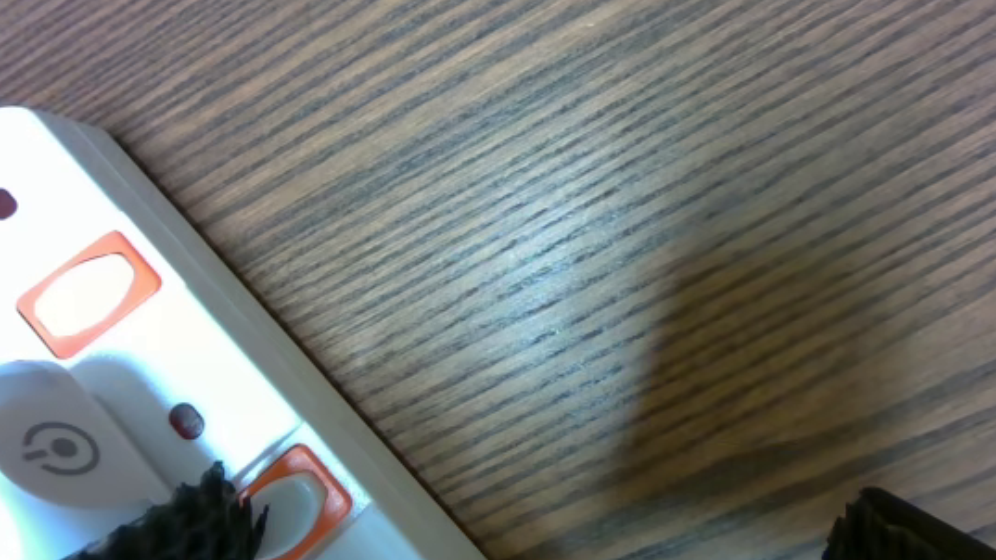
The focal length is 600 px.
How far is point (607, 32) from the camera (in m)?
0.119
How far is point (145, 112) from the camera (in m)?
0.133
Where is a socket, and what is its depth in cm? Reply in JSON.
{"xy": [86, 297], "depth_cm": 10.8}
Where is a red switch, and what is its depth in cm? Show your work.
Position in the image: (295, 503)
Endpoints: (249, 485), (310, 552)
Apparent size = √((310 - 249)² + (552 - 485)²) = 91 px
Actual size ≈ 1.6 cm
Depth = focal length × actual size / apparent size = 600 × 1.6 / 91 = 10.5 cm
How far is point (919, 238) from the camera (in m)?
0.112
